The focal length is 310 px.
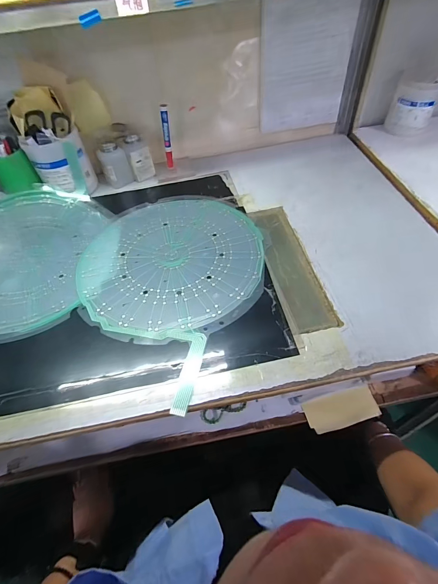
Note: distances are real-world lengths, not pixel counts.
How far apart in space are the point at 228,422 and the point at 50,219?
559 millimetres

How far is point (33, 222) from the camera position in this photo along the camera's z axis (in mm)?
650

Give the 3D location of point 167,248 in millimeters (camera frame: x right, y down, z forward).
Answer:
(-99, -84, 588)

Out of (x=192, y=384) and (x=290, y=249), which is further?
(x=290, y=249)

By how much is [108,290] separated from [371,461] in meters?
0.533

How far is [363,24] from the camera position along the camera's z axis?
626 mm

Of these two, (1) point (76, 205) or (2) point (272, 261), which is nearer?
(2) point (272, 261)

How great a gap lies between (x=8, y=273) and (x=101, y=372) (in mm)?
303

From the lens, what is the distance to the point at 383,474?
0.465 meters

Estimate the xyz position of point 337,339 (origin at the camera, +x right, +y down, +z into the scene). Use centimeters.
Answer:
(17.0, 6.8, 44.1)

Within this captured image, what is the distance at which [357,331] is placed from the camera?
1.473 feet

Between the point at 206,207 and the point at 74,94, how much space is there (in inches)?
13.85

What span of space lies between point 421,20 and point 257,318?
0.787 m

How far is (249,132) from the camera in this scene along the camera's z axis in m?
0.767

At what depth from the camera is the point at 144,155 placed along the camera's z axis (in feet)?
2.308

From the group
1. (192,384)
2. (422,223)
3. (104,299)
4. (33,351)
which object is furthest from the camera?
(422,223)

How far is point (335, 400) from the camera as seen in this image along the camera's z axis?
1.850 ft

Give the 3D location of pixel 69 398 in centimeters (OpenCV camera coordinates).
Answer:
(-20.4, 14.5, 41.7)

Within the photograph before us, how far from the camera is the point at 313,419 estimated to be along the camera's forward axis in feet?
1.863

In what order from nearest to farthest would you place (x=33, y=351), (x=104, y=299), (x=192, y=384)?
(x=192, y=384) < (x=33, y=351) < (x=104, y=299)

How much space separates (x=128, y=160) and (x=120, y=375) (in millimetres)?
502

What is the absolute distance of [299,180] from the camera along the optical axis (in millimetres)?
692
